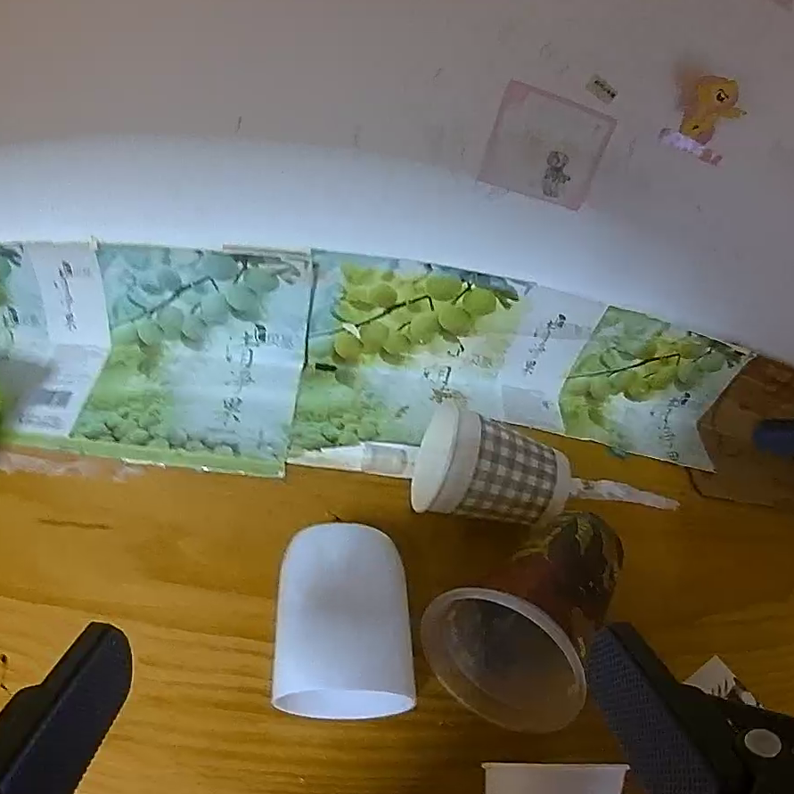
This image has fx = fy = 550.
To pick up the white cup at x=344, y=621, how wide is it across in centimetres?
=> 6.3
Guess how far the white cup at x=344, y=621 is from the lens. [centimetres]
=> 23.8
